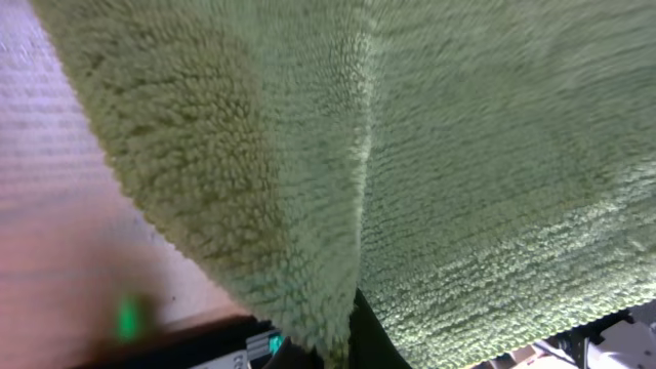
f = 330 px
### How much distance separates the camera from the spot at pixel (132,270)?
Around 0.217 m

### Looking at this photo, would you say the spot at pixel (98,287) is nearer to the camera than the spot at pixel (250,353)?
Yes

### Distance, the spot at pixel (98,287) to the spot at pixel (132,270)?
Around 0.024 m

### Please give distance of the spot at pixel (250,353) from the spot at pixel (104,280).
Around 0.175 m

### How do the spot at pixel (245,340) and the spot at pixel (295,344) compare, which is closer to the camera?
The spot at pixel (295,344)

### I need the actual distance from the spot at pixel (55,152) to the spot at pixel (245,340), not the on-screen one.
Around 0.252 m

### The spot at pixel (104,280) closer than the spot at pixel (55,152)?
No

